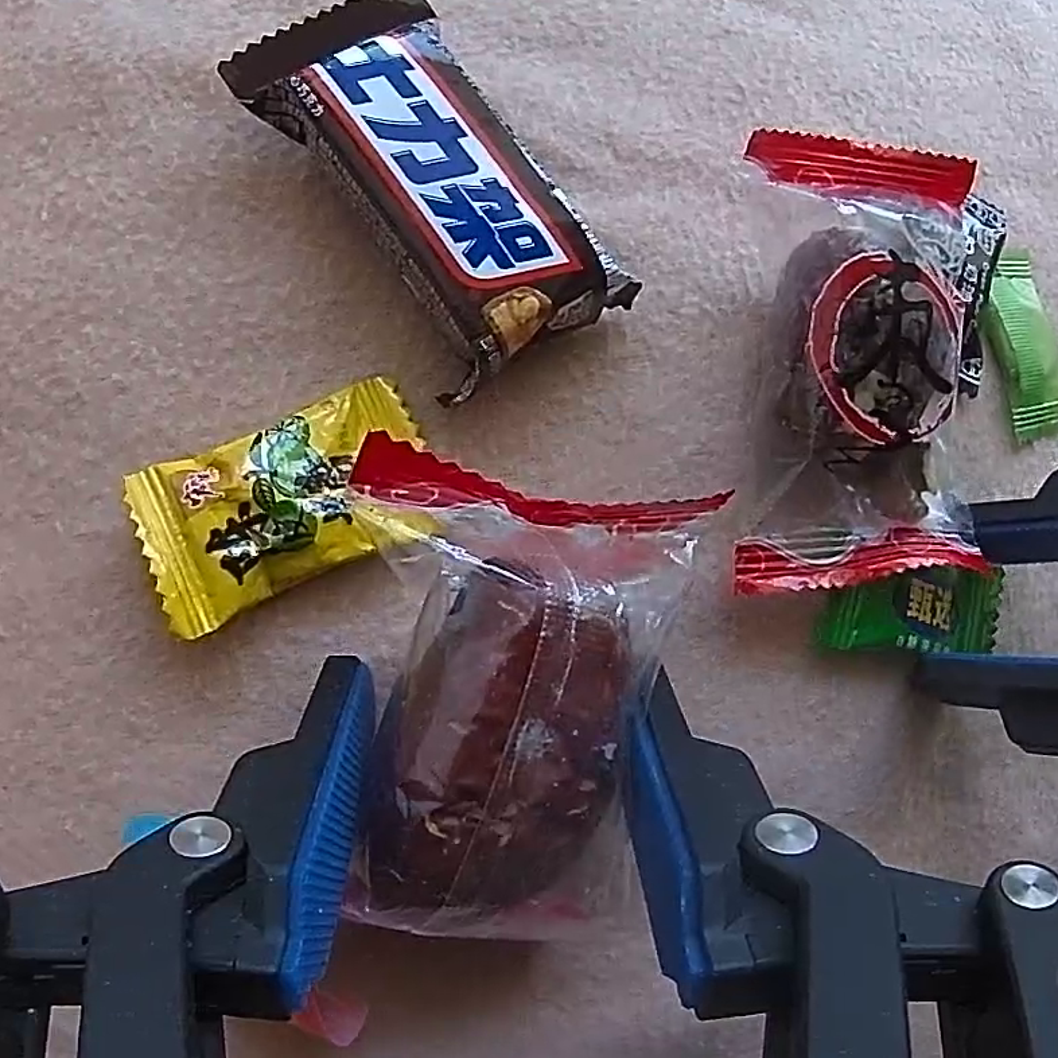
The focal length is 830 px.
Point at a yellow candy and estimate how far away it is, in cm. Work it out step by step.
Location: (236, 522)
Edge pixels: (256, 434), (312, 575)
Apparent size = sqrt((312 - 256)^2 + (575 - 434)^2) = 152 px
True size: about 2.3 cm
Distance = focal length * true size / apparent size = 830 * 2.3 / 152 = 12.6 cm
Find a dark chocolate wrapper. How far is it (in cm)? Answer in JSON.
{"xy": [497, 255], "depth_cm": 12.3}
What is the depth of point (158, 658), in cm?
12.0
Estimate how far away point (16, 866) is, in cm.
10.7
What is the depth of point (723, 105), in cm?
16.1
